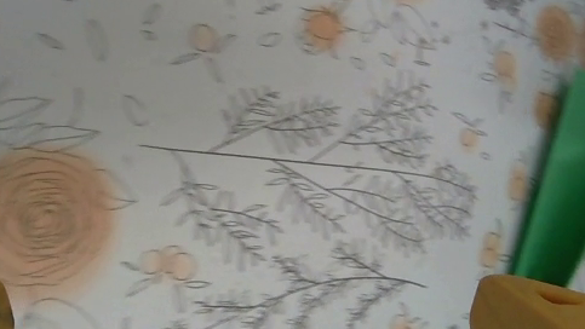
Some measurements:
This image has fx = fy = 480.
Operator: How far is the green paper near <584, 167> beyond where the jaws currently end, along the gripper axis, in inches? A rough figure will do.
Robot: It's 5 inches.
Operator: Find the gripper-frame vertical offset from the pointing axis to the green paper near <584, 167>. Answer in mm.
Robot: It's 49 millimetres down.
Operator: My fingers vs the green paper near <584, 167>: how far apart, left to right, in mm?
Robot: 174 millimetres to the right, approximately.
